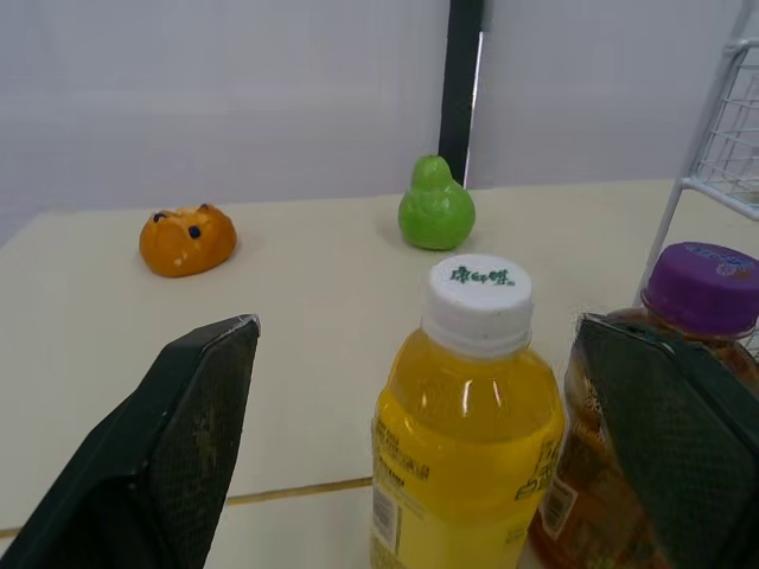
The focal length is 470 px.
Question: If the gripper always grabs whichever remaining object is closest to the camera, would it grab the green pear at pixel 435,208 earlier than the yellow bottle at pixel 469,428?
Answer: No.

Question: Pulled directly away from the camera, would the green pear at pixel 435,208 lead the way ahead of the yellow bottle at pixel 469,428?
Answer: Yes.

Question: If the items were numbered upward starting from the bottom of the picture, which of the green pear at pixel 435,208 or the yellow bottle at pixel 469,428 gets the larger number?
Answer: The green pear.

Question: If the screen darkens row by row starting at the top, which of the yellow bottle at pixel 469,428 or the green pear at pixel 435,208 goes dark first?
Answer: The green pear.

